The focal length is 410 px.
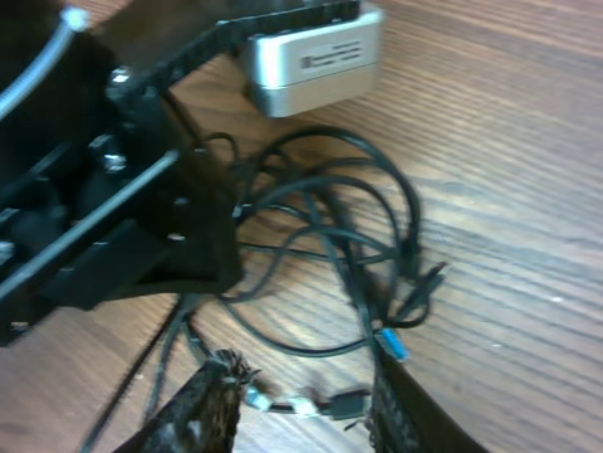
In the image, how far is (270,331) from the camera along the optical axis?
25.3 cm

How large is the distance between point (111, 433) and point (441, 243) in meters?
0.249

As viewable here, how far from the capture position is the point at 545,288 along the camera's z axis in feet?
0.694

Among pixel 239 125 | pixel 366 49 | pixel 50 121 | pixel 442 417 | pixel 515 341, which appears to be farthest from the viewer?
pixel 239 125

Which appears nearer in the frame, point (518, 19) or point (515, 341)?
point (515, 341)

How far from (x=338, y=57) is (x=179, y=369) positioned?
225 mm

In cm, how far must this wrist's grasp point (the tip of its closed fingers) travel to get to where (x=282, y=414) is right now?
16.8

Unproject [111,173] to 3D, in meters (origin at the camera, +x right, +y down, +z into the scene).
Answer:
(-0.046, -0.013, 0.100)

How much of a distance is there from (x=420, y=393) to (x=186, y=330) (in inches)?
8.75

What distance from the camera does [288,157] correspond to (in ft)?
0.877

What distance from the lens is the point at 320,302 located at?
0.247 metres

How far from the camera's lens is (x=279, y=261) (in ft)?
0.847

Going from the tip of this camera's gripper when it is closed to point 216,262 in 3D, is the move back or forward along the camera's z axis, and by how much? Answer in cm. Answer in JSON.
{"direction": "forward", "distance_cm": 7.3}

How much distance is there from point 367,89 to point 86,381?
0.279m

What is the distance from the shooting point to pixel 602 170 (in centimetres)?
21.2

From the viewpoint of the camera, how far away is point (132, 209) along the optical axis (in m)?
0.101

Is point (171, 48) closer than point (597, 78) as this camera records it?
Yes

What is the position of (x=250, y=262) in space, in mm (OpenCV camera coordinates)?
(-33, 23, 264)

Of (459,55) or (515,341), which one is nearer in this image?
(515,341)

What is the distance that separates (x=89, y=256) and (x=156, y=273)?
0.054 metres

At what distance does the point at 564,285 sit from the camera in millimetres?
209

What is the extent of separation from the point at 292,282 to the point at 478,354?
0.113 metres

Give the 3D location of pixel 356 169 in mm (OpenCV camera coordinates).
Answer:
(34, -35, 253)

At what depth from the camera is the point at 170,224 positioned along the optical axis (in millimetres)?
113

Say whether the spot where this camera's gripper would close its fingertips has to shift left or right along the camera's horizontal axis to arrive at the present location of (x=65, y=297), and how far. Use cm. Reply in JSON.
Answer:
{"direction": "left", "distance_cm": 6.0}

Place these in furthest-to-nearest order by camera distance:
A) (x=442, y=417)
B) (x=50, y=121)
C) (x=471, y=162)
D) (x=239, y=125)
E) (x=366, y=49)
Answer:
(x=239, y=125) > (x=471, y=162) > (x=366, y=49) > (x=50, y=121) > (x=442, y=417)

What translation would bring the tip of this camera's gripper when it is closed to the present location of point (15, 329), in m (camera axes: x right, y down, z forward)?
(-0.068, -0.011, 0.000)
